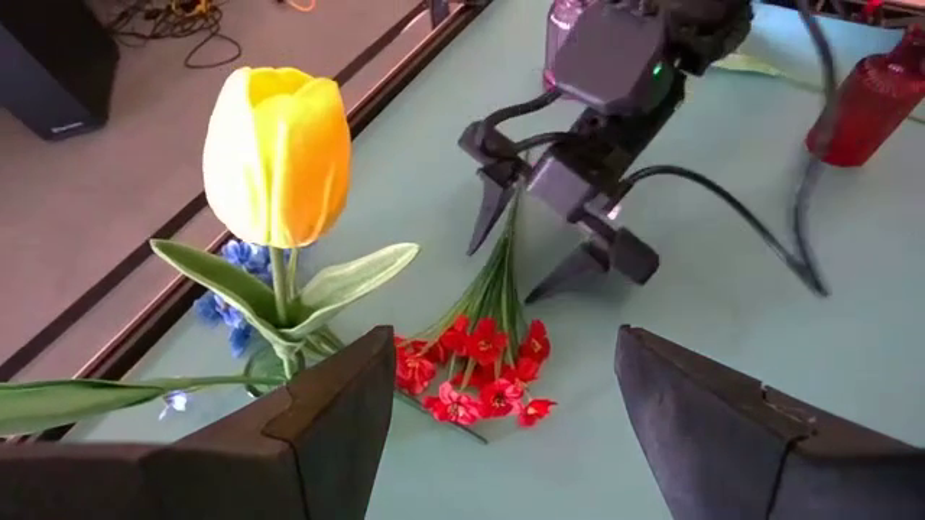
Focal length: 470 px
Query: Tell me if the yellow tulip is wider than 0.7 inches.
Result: Yes
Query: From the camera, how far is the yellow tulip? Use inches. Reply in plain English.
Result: It's 4.0 inches away.
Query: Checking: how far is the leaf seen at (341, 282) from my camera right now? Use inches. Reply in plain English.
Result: The camera is 7.0 inches from the leaf seen at (341, 282).
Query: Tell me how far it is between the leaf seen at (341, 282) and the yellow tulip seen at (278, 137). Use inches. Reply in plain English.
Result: I'd say 3.3 inches.
